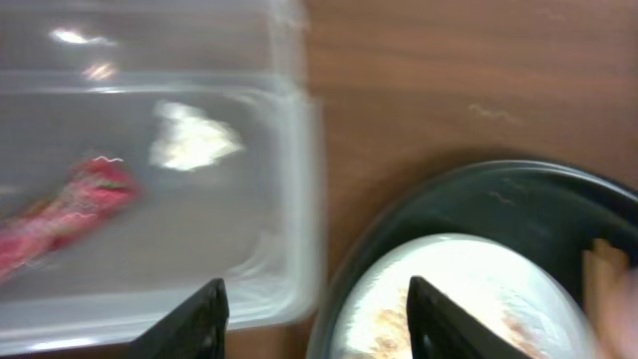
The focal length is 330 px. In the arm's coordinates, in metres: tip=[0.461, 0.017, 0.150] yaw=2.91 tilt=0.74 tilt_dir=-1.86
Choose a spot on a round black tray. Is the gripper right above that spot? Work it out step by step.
Round black tray: at (539, 205)
Spot straight below the gripper: (307, 283)
Gap right in the image ≈ 0.195 m
Gap up in the image ≈ 0.063 m
Image right, in the arm's axes = (cos(yaw), sin(yaw)) = (cos(2.91), sin(2.91)) = (-0.973, 0.230)
Image up, in the arm's axes = (-sin(yaw), cos(yaw)) = (-0.230, -0.973)
Move = gap right × image right + gap up × image up = 0.195 × (-0.973, 0.230) + 0.063 × (-0.230, -0.973) = (-0.204, -0.016) m
Goal = tip + move = (0.461, 0.017) + (-0.204, -0.016) = (0.257, 0.001) m
Distance to move = √((-0.204)² + (-0.016)²) = 0.205 m
Lined up (within 0.02 m)? 0.205 ≥ 0.02, so no
